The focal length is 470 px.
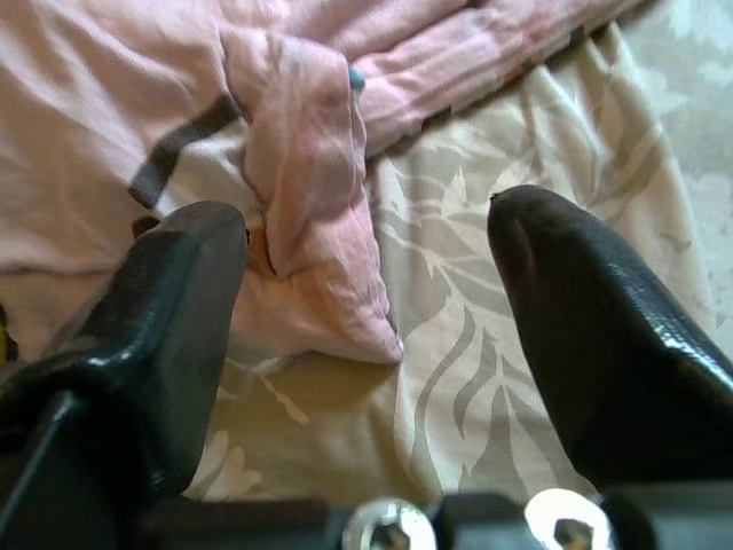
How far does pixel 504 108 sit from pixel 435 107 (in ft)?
0.133

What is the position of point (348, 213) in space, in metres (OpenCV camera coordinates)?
(-0.005, -0.023, 0.180)

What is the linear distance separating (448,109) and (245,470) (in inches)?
8.35

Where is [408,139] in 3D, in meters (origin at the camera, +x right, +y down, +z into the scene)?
(0.026, -0.072, 0.249)

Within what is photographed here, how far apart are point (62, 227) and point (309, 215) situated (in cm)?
9.2

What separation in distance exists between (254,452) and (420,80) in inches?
8.06

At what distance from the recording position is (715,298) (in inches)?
7.68

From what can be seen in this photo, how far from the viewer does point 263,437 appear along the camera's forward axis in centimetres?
21.0

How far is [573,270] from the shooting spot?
66mm

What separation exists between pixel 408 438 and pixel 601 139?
180mm

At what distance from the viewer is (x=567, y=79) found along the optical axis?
0.834ft

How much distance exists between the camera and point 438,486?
18.5cm

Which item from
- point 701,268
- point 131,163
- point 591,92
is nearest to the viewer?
point 131,163

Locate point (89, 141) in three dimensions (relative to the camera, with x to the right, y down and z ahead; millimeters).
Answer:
(-97, -46, 162)

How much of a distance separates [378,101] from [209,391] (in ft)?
0.638

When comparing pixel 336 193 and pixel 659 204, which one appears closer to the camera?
pixel 336 193

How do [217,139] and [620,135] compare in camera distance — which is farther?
[620,135]

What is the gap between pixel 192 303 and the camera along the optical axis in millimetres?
64

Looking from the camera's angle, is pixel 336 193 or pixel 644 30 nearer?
pixel 336 193

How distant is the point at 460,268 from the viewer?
0.214 metres

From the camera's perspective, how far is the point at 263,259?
18.5 centimetres

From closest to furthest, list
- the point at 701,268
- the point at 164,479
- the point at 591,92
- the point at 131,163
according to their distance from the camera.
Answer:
the point at 164,479 → the point at 131,163 → the point at 701,268 → the point at 591,92

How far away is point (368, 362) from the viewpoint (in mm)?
201
